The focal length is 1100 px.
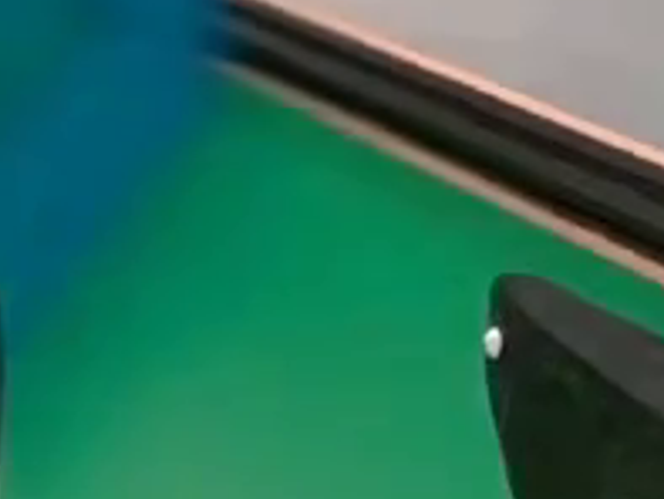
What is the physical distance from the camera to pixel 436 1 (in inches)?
62.64

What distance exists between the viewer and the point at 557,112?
0.368 meters

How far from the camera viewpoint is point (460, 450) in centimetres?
32.4

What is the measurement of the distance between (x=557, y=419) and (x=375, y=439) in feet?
0.785

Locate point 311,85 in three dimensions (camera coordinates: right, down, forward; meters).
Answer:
(-0.009, -0.061, 0.411)

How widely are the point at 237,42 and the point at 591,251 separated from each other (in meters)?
0.156

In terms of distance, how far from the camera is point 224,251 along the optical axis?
0.382 metres

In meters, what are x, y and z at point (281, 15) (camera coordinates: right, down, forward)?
(-0.020, -0.091, 0.420)

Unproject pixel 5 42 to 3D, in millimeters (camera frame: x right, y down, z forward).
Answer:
(-144, -91, 461)

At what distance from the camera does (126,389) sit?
1.176 ft

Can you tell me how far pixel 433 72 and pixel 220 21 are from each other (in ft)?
0.287

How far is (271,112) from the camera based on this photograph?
41.3 cm

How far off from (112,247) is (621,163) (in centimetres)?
17.3

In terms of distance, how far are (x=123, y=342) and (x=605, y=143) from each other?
0.166 m

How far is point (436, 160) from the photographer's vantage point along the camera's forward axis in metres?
0.383

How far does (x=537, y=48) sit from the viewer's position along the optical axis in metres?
1.494

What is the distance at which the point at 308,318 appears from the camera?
359 millimetres
